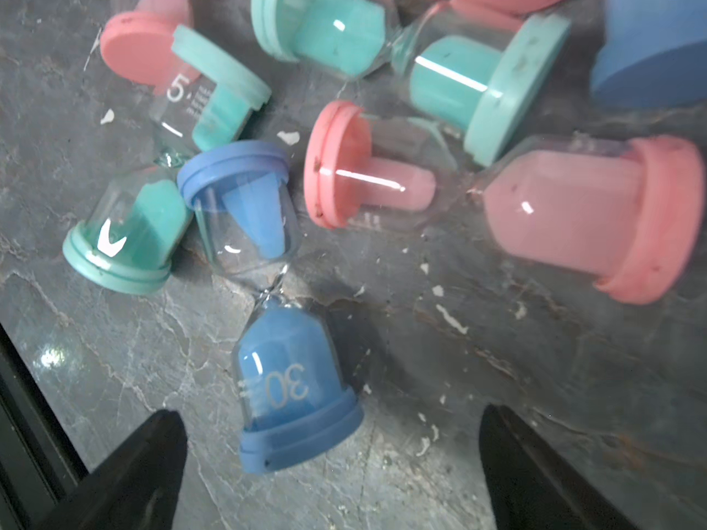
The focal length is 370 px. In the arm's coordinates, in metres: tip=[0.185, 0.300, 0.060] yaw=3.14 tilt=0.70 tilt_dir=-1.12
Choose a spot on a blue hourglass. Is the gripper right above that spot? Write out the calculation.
Blue hourglass: at (272, 310)
Spot straight below the gripper: (380, 377)
Error right in the picture ≈ -0.033 m
Error up in the picture ≈ 0.025 m
Picture right, in the arm's axes = (cos(yaw), sin(yaw)) = (cos(3.14), sin(3.14)) = (-1.000, 0.002)
Picture up, in the arm's axes = (-sin(yaw), cos(yaw)) = (-0.002, -1.000)
Move = error right × picture right + error up × picture up = -0.033 × (-1.000, 0.002) + 0.025 × (-0.002, -1.000) = (0.033, -0.025) m
Goal = tip + move = (0.185, 0.300) + (0.033, -0.025) = (0.218, 0.275) m
Distance to move = √(0.033² + (-0.025)²) = 0.041 m
Lined up (within 0.02 m)? 0.041 ≥ 0.02, so no
